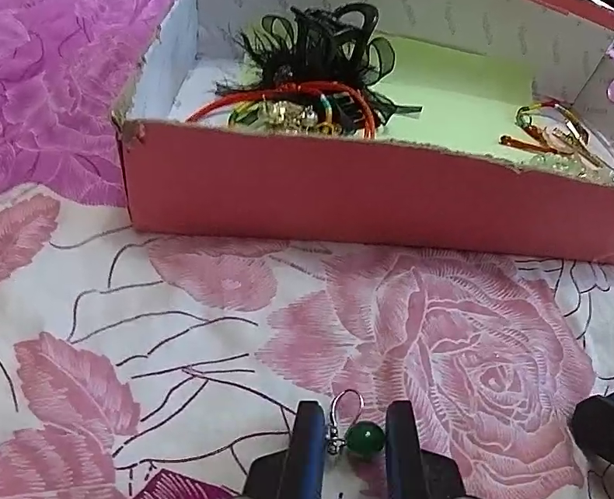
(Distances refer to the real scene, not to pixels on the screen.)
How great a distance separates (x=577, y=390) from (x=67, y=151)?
0.223 m

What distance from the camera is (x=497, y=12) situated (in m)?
0.254

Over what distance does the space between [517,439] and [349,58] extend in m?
0.183

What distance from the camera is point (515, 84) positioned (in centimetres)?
28.8

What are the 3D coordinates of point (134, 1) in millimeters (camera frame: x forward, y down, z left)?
(302, -184, 129)

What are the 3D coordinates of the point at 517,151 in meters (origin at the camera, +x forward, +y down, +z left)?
(0.239, -0.056, -0.113)

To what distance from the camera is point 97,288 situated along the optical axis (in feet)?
0.465

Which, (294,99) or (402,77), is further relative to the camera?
(402,77)

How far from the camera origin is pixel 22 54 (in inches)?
9.28

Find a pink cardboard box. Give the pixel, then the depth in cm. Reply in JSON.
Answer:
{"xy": [399, 203], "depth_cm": 15.7}

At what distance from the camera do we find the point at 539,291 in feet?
0.565

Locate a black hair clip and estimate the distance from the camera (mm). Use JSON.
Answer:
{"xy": [329, 40], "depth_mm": 211}

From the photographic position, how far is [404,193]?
0.153m

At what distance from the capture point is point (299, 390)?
0.130 metres

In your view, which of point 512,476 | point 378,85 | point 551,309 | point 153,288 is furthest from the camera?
point 378,85

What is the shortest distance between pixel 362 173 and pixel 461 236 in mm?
51

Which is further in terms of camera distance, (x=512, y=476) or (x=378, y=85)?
(x=378, y=85)

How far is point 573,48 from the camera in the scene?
264mm

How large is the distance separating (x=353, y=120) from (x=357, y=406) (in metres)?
0.136
